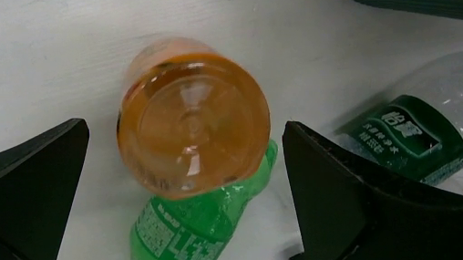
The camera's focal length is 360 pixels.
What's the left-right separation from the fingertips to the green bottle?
Should be 0.4 centimeters to the left.
